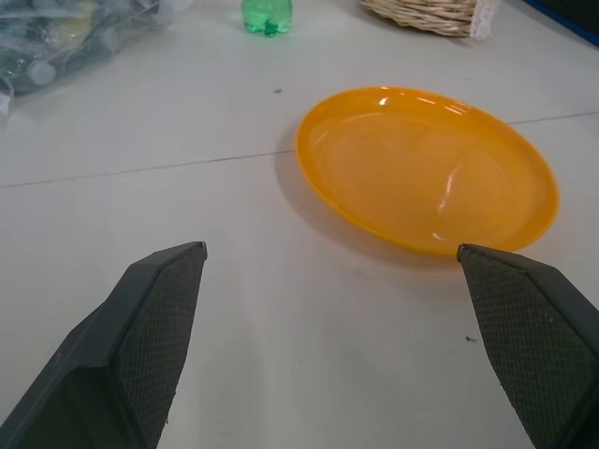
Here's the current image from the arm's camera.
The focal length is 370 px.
### How far is the plate at (x=425, y=168) away from the point at (x=295, y=171)? [mm] Roughly is fine.
Approximately 103 mm

### Depth-wise, the plate at (x=425, y=168) or the point at (x=164, y=388): which comes first?
The point at (x=164, y=388)

### What's the depth to the point at (x=136, y=206)? [mm] Roughly is fine.
Approximately 250 mm

### Compare the point at (x=550, y=354) with the point at (x=290, y=208): which one is closer to the camera?
The point at (x=550, y=354)

### distance from camera to the point at (x=102, y=59)? [mm] Roughly is fine.
Approximately 377 mm

